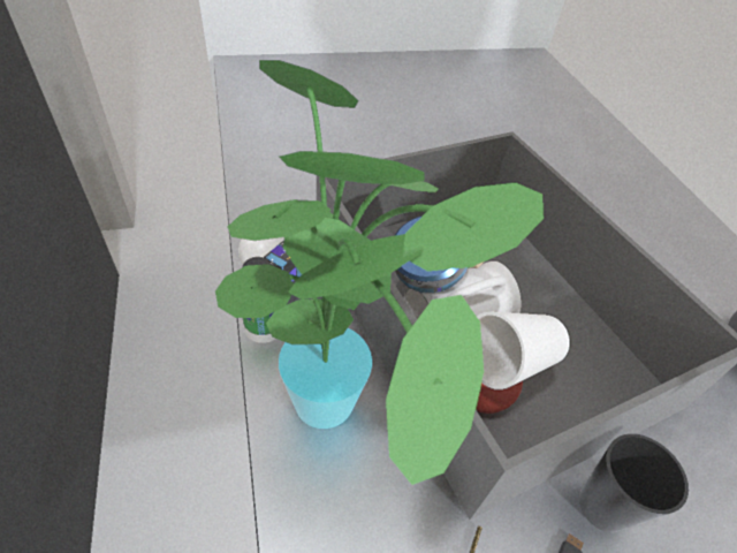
<question>camera-to-cup at (506, 347) minus camera-to-spot at (393, 248) in mm?</question>
<answer>Something like 236 mm.</answer>
<question>I'd like to know the distance between the spot at (510, 343) and the cup at (506, 347). Use mm.</question>
<answer>Just about 8 mm.</answer>
<question>camera to the spot at (676, 497) distance pls
Use mm.</question>
<answer>I'd say 429 mm.</answer>
